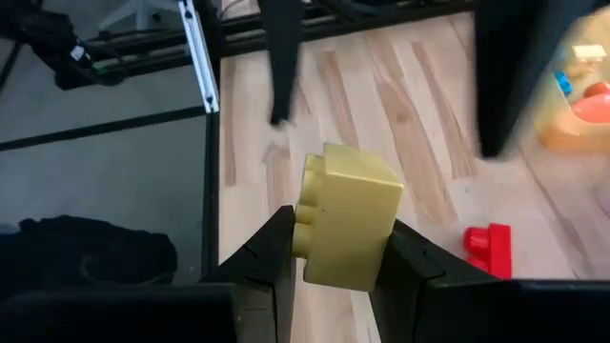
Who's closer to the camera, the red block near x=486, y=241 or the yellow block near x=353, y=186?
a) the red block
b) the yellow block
b) the yellow block

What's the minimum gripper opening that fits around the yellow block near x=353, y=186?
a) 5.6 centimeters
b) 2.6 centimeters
b) 2.6 centimeters

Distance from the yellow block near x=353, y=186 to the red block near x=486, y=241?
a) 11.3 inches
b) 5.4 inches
a) 11.3 inches

